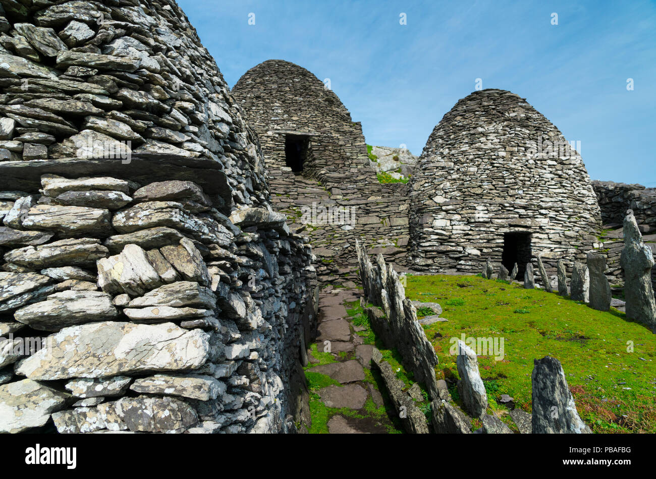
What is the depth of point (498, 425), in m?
3.182
